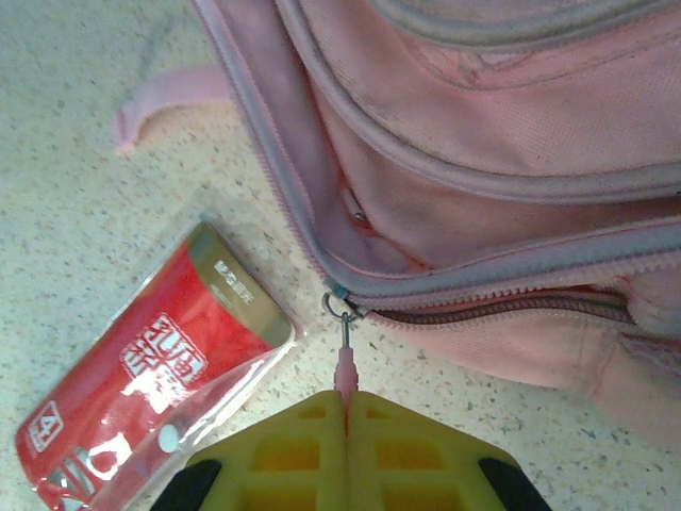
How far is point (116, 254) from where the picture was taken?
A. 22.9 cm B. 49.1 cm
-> A
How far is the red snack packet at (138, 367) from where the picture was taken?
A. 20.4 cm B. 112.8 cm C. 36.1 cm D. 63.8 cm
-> A
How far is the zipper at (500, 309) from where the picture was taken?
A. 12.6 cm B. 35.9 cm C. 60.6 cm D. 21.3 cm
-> A
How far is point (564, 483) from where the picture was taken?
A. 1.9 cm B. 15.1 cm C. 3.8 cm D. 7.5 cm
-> B
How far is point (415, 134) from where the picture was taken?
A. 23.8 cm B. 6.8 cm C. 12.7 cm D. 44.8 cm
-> C
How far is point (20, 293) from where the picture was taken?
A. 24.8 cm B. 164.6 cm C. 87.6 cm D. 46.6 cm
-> A
